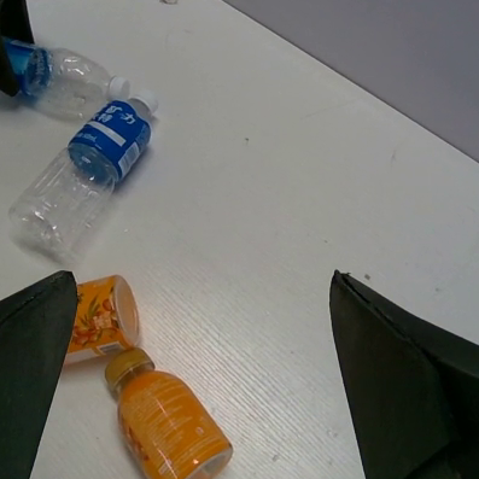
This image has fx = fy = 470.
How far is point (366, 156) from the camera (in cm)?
55.7
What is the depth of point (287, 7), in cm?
60.1
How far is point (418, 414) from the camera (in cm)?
8.5
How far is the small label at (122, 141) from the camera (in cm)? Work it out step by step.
Real size ≈ 6.0 cm
Opposite edges: (93, 118), (140, 155)
Apparent size = √((140 - 93)² + (155 - 118)²) = 60 px
Distance = focal length × real size / apparent size = 470 × 6.0 / 60 = 47.0 cm
